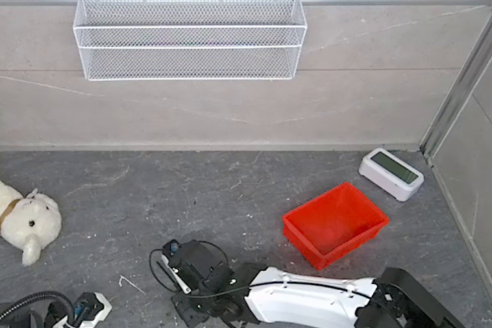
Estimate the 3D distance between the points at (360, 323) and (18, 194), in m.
0.783
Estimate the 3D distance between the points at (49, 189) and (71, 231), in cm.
14.5
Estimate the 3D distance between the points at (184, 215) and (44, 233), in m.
0.315
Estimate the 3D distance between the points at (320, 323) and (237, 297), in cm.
12.1
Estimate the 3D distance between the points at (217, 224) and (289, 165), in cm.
26.6
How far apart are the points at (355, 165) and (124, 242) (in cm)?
61.5
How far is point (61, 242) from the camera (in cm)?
104.9
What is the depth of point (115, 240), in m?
1.058
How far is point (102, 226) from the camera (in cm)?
108.6
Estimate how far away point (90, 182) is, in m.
1.163
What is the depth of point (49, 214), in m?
1.025
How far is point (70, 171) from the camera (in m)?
1.195
